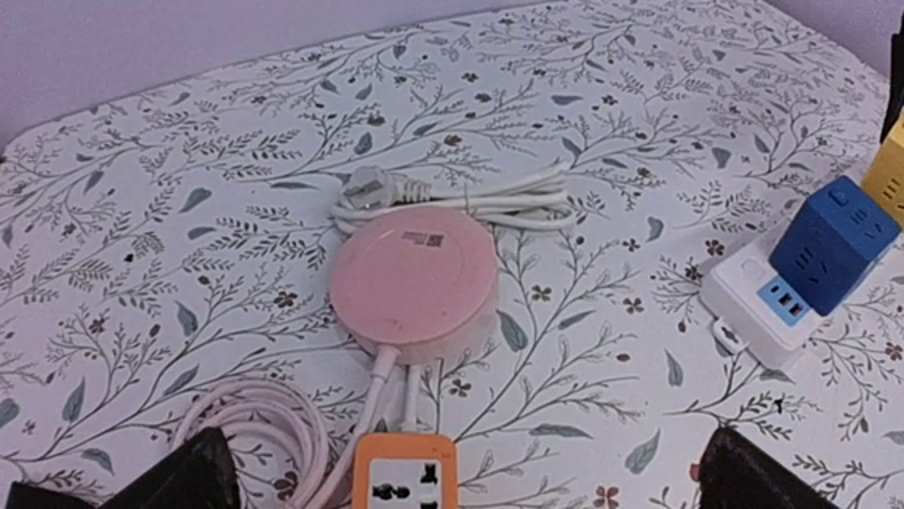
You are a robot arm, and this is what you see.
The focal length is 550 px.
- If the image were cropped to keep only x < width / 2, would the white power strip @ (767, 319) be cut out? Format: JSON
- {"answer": "yes"}
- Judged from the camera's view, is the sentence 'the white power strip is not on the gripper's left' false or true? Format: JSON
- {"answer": "true"}
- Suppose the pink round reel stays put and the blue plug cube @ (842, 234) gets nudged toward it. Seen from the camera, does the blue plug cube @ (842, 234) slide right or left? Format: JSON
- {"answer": "left"}
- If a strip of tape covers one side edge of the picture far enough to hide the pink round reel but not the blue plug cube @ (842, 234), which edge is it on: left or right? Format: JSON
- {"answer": "left"}
